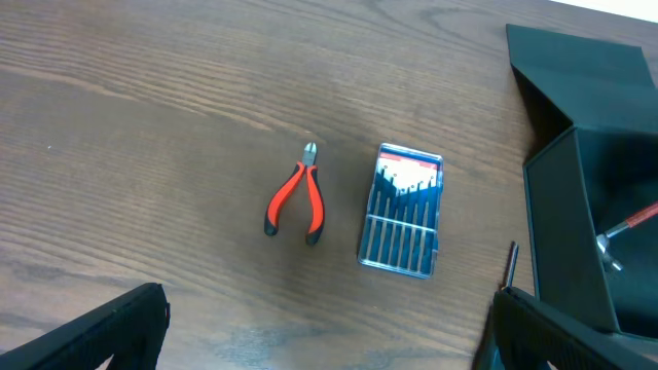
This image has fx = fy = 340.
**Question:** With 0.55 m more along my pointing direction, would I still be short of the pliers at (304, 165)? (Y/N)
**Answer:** N.

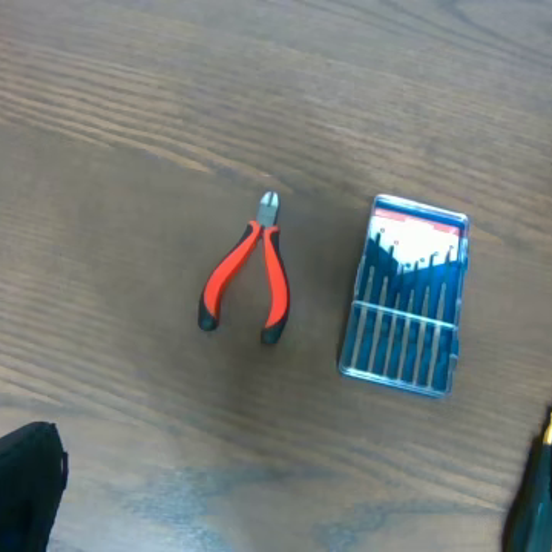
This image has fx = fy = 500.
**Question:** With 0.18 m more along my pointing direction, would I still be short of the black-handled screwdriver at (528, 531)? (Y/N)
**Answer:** N.

